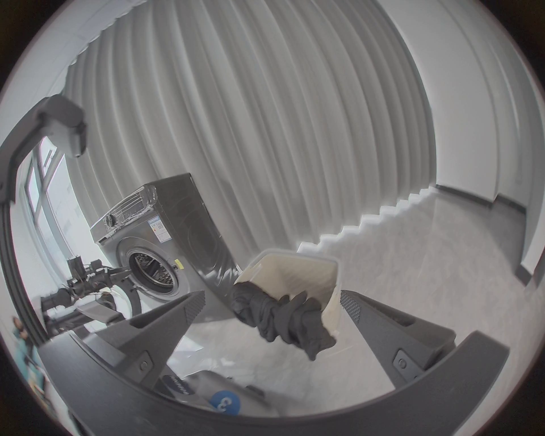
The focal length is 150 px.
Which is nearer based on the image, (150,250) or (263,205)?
(150,250)

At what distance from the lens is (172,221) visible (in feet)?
1.79

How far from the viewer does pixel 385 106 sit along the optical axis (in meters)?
0.77

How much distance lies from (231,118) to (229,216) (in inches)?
25.24

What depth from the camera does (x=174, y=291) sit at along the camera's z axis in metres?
0.65

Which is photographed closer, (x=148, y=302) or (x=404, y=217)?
(x=148, y=302)

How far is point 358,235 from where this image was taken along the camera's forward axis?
3.494ft

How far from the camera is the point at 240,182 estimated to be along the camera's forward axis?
0.91m

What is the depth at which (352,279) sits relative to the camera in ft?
2.47

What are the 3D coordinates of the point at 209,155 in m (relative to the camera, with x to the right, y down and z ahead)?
(-0.404, -0.402, 0.855)

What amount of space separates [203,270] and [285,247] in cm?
65.8

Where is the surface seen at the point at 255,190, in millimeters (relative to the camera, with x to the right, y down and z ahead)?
(-120, -189, 992)

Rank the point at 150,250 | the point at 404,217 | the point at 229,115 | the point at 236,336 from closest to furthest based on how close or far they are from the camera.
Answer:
the point at 150,250 < the point at 236,336 < the point at 229,115 < the point at 404,217

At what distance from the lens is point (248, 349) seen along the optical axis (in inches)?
22.49

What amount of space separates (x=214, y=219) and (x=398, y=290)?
3.768ft

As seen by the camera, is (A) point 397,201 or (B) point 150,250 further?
(A) point 397,201

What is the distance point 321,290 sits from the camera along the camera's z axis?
637 millimetres

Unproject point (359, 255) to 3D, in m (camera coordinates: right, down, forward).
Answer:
(0.581, 0.253, 0.883)

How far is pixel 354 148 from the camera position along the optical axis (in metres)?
0.92

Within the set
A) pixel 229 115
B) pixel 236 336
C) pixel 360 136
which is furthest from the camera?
pixel 360 136

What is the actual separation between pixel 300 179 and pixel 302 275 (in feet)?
1.87

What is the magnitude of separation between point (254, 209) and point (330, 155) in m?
0.63

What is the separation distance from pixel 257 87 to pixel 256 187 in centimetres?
63.8
